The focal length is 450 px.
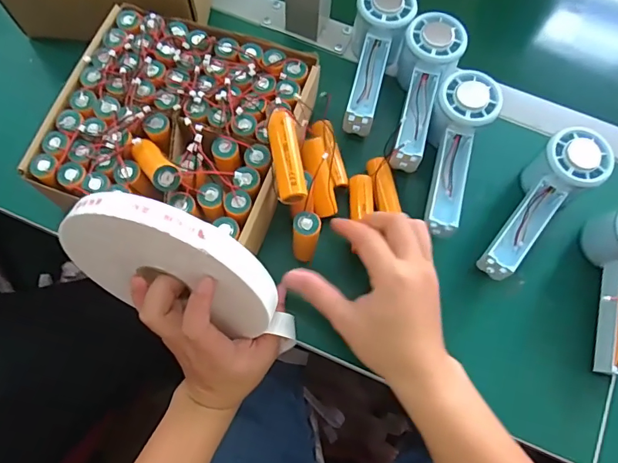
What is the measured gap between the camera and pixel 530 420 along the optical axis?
1.285ft

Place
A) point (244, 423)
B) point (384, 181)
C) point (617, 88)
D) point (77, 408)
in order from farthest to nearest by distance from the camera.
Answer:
1. point (77, 408)
2. point (617, 88)
3. point (244, 423)
4. point (384, 181)

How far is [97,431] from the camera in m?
0.756

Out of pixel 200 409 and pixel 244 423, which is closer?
pixel 200 409

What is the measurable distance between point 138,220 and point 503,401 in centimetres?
34.7

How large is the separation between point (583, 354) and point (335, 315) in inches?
9.25

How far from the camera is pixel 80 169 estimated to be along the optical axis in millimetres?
360

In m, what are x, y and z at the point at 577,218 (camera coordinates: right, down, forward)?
(0.257, -0.012, 0.434)

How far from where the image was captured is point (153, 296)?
0.328 meters

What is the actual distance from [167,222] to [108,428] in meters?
0.665

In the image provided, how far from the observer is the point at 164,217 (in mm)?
282

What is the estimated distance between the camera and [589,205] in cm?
43.7

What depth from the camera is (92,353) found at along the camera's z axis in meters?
0.754

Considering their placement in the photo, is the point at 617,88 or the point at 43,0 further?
the point at 617,88

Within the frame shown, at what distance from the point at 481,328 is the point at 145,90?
0.367m

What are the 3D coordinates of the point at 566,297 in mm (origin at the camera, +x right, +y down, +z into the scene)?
(237, 62, 415)

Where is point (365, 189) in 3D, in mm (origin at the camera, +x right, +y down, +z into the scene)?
(52, -38, 418)

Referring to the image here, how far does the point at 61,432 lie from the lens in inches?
27.73

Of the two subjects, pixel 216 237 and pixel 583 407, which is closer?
pixel 216 237

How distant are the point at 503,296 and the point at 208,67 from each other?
1.109 feet

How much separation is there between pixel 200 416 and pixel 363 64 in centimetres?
36.9

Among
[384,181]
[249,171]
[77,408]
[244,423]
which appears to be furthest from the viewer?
[77,408]

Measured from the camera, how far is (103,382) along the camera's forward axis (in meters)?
0.768
